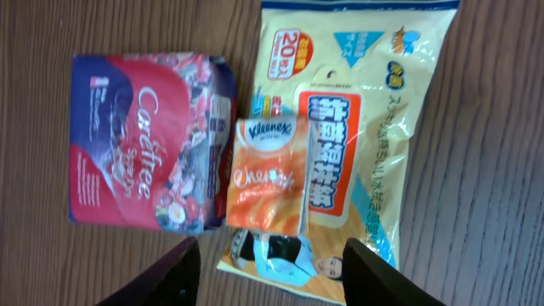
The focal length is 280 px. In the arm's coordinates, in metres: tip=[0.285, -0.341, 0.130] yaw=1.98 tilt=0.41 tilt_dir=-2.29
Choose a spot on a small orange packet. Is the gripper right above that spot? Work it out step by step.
Small orange packet: pixel (274, 140)
Where the gripper would land: (294, 197)
Error right in the image ≈ -0.015 m
Error up in the image ≈ 0.037 m
Image right, in the arm's axes = (cos(yaw), sin(yaw)) = (cos(1.98), sin(1.98)) = (-0.398, 0.917)
Image up, in the arm's axes = (-sin(yaw), cos(yaw)) = (-0.917, -0.398)
Move = error right * image right + error up * image up = -0.015 * (-0.398, 0.917) + 0.037 * (-0.917, -0.398) = (-0.028, -0.028) m
New position = tip + move = (0.285, -0.341) + (-0.028, -0.028) = (0.257, -0.369) m
Length of the move = sqrt((-0.028)^2 + (-0.028)^2) = 0.040 m
Lined up (within 0.02 m)? 0.040 >= 0.02, so no
